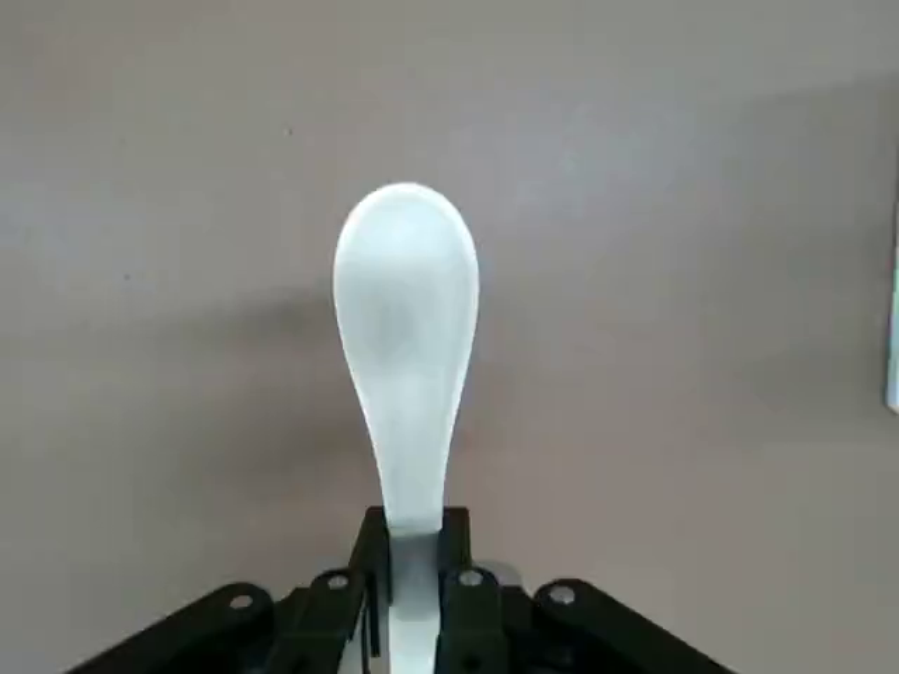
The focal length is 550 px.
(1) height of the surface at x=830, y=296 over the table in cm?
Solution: 0.0
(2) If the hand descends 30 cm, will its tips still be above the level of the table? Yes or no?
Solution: no
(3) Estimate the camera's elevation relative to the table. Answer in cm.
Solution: 38.4
